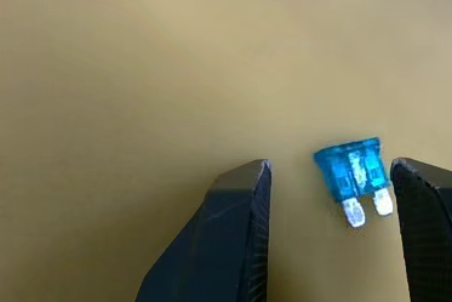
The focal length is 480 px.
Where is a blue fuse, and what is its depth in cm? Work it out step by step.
Position in the image: (353, 169)
Edge pixels: (345, 143), (363, 223)
Size in the image = sqrt((363 - 345)^2 + (223 - 143)^2) = 82 px
Actual size ≈ 1.9 cm
Distance = focal length * actual size / size in the image = 480 * 1.9 / 82 = 11.1 cm
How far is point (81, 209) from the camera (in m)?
0.085
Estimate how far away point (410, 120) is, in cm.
13.8
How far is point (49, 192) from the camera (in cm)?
8.4
